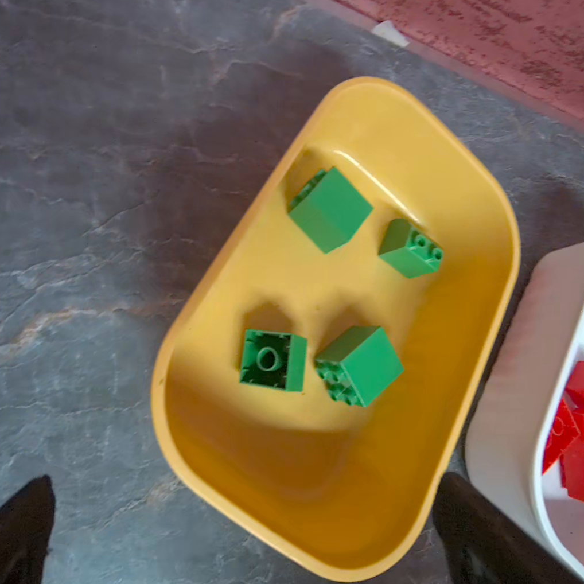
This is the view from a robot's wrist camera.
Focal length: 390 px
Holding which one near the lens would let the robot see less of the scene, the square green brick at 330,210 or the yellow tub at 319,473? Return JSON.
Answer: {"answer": "the yellow tub"}
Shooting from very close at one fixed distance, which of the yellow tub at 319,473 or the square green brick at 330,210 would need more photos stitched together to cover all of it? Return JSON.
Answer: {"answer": "the yellow tub"}
